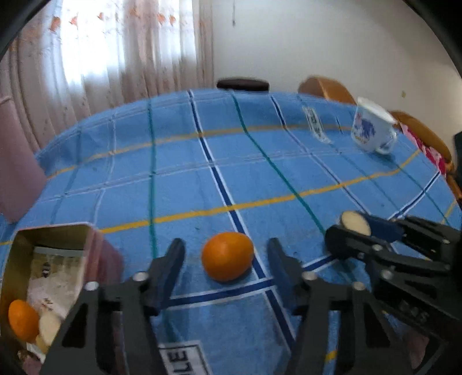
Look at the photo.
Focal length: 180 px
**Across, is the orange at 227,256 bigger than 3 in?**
nope

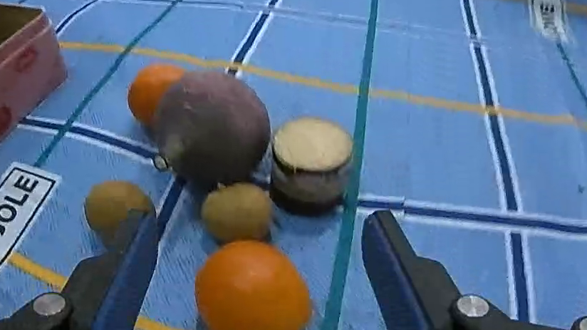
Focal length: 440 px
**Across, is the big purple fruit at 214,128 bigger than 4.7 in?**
nope

